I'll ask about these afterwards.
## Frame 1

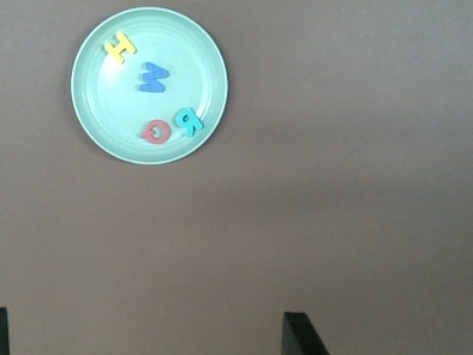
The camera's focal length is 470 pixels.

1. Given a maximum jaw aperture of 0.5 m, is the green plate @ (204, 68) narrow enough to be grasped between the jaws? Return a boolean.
True
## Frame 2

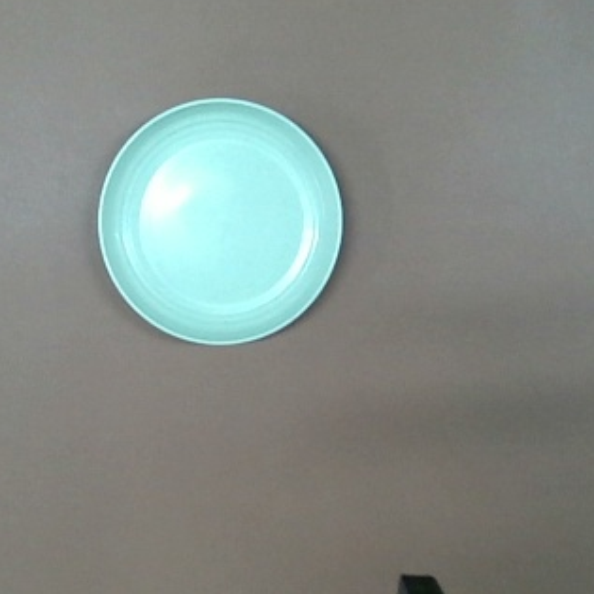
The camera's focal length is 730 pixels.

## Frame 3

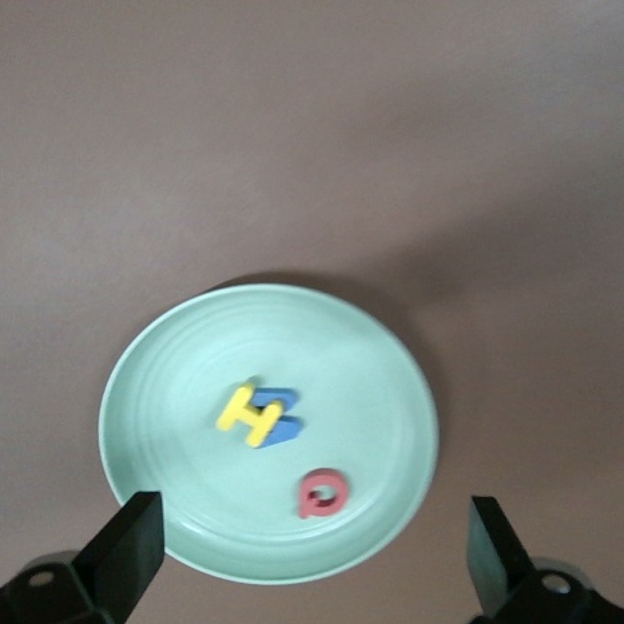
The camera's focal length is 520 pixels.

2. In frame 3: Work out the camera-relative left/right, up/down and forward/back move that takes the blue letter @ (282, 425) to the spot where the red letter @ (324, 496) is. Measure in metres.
right: 0.02; down: 0.05; forward: 0.02
